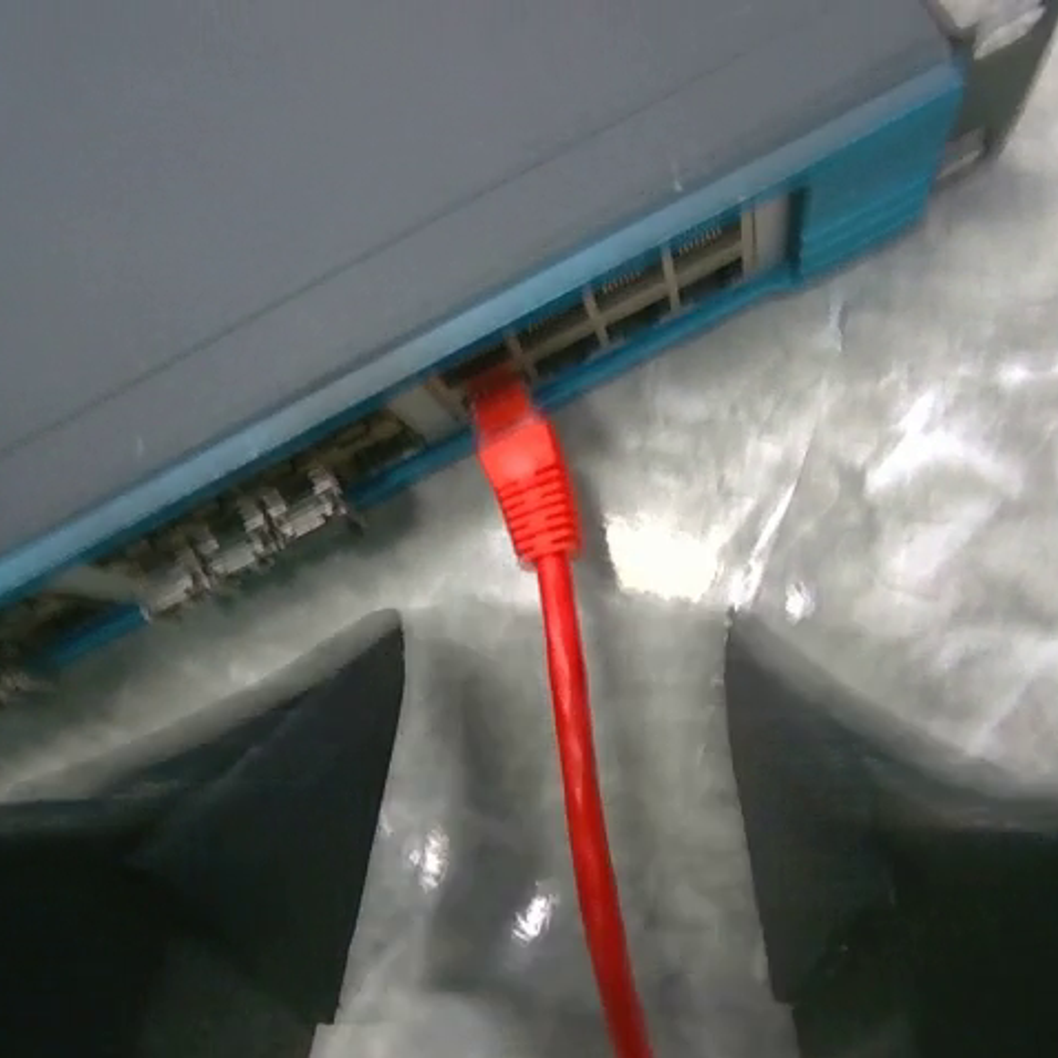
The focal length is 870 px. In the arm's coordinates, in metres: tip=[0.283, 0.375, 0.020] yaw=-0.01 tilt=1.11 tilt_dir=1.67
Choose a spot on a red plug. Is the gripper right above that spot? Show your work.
Red plug: at (523, 474)
Going straight down, the gripper lands at: (558, 634)
Offset right in the picture ~ -0.002 m
Offset up in the picture ~ 0.025 m
Picture right, in the arm's axes = (cos(yaw), sin(yaw)) = (cos(-0.01), sin(-0.01)) = (1.000, -0.010)
Picture up, in the arm's axes = (-sin(yaw), cos(yaw)) = (0.010, 1.000)
Move = offset right * picture right + offset up * picture up = -0.002 * (1.000, -0.010) + 0.025 * (0.010, 1.000) = (-0.002, 0.025) m
New position = tip + move = (0.283, 0.375) + (-0.002, 0.025) = (0.281, 0.400) m
Distance to move = sqrt((-0.002)**2 + 0.025**2) = 0.025 m
Lined up (within 0.02 m)? 0.025 >= 0.02, so no
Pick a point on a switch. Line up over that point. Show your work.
Switch: at (310, 222)
Going straight down, the gripper lands at: (558, 634)
Offset right in the picture ~ -0.031 m
Offset up in the picture ~ 0.061 m
Picture right, in the arm's axes = (cos(yaw), sin(yaw)) = (cos(-0.01), sin(-0.01)) = (1.000, -0.010)
Picture up, in the arm's axes = (-sin(yaw), cos(yaw)) = (0.010, 1.000)
Move = offset right * picture right + offset up * picture up = -0.031 * (1.000, -0.010) + 0.061 * (0.010, 1.000) = (-0.030, 0.061) m
New position = tip + move = (0.283, 0.375) + (-0.030, 0.061) = (0.253, 0.436) m
Distance to move = sqrt((-0.030)**2 + 0.061**2) = 0.068 m
Lined up before moving (within 0.02 m)? 0.068 >= 0.02, so no
